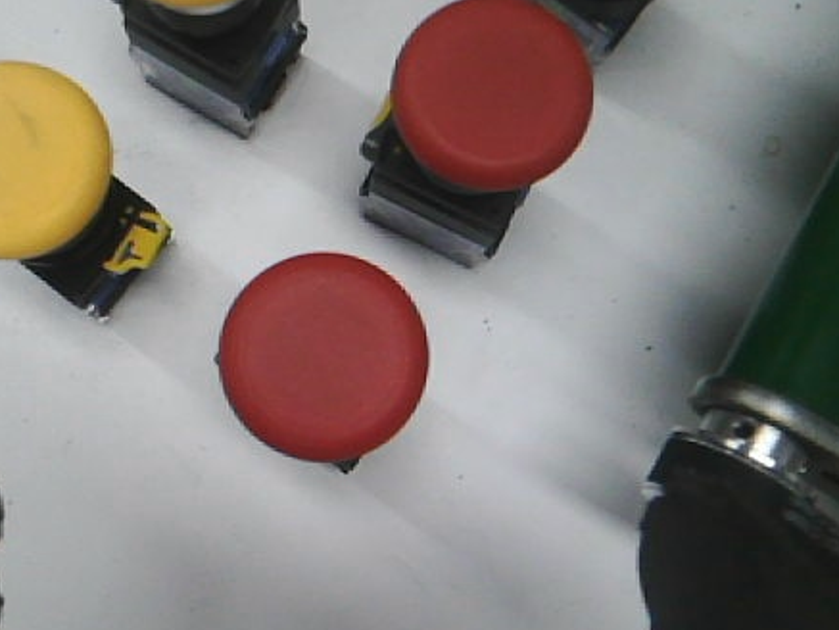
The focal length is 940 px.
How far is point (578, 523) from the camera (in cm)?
23.6
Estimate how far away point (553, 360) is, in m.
0.243
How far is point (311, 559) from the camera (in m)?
0.233
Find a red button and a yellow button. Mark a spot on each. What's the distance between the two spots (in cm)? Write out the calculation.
Red button: pixel (321, 356), depth ≈ 16.7 cm
Yellow button: pixel (6, 160), depth ≈ 17.2 cm
Offset in the image plane ≈ 6.7 cm
Depth offset = 17.2 - 16.7 = 0.5 cm
Total distance = sqrt(offset in the image plane^2 + depth offset^2) = sqrt(6.7^2 + 0.5^2) = 6.7 cm
